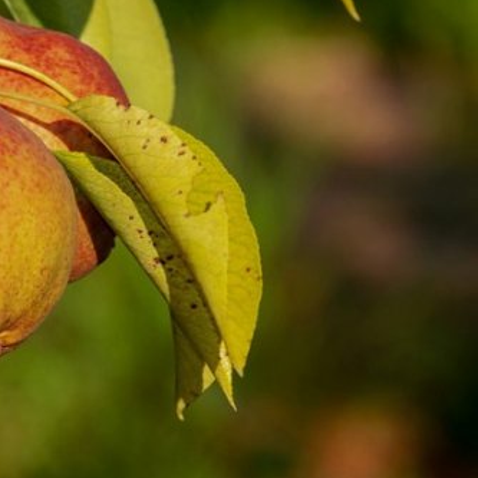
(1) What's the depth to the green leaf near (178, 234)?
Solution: about 61.9cm
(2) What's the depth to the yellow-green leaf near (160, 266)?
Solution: about 64.2cm
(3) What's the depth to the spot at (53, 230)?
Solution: about 60.7cm
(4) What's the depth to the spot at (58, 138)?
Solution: about 65.5cm
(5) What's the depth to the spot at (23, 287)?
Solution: about 60.3cm
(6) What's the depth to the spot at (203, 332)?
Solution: about 63.6cm
